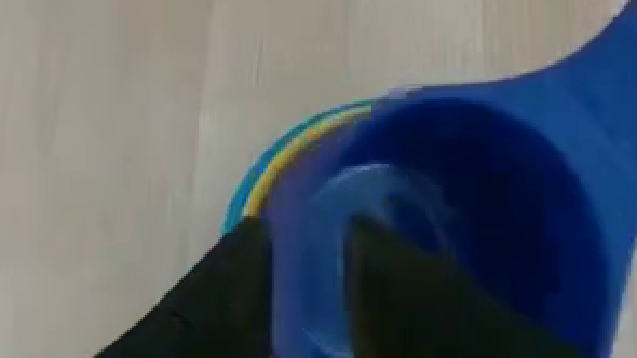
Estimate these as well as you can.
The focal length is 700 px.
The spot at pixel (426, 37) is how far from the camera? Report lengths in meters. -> I'd say 0.244 m.
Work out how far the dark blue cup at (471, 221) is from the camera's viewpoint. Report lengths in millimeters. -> The depth is 190 mm.
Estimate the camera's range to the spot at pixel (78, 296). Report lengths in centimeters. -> Roughly 20.6 cm from the viewpoint.
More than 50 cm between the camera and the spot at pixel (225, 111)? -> nope
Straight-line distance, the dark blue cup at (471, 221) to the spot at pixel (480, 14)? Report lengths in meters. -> Around 0.093 m, point to point.
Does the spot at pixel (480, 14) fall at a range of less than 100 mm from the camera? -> nope
